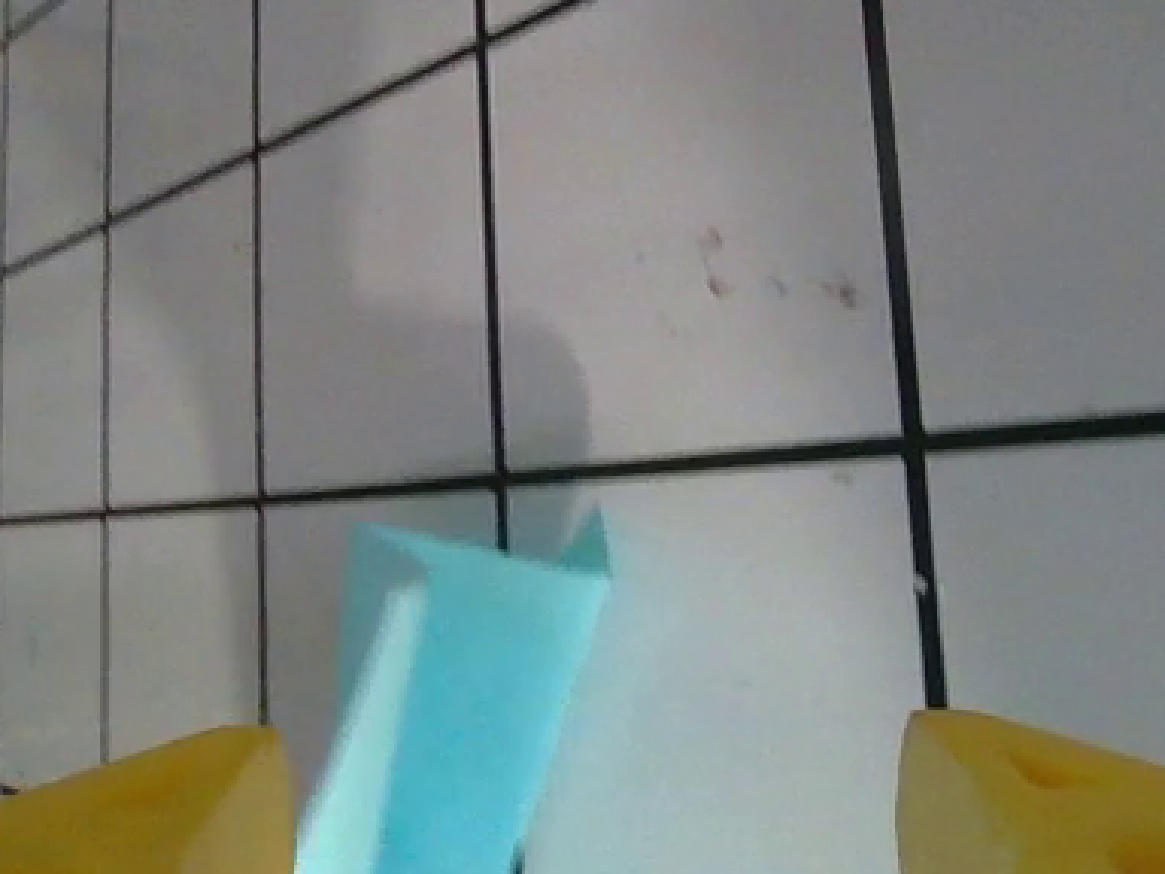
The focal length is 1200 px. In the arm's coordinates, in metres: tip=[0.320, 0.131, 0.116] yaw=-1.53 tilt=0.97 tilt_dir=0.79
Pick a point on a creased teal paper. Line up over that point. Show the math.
Creased teal paper: at (447, 766)
Where the gripper would land: (1124, 676)
Error right in the image ≈ -0.141 m
Error up in the image ≈ -0.024 m
Image right, in the arm's axes = (cos(yaw), sin(yaw)) = (cos(-1.53), sin(-1.53)) = (0.041, -0.999)
Image up, in the arm's axes = (-sin(yaw), cos(yaw)) = (0.999, 0.041)
Move = error right × image right + error up × image up = -0.141 × (0.041, -0.999) + (-0.024) × (0.999, 0.041) = (-0.030, 0.140) m
Goal = tip + move = (0.320, 0.131) + (-0.030, 0.140) = (0.290, 0.271) m
Distance to move = √((-0.030)² + 0.140²) = 0.143 m
Lined up to begin with (within 0.02 m)? 0.143 ≥ 0.02, so no
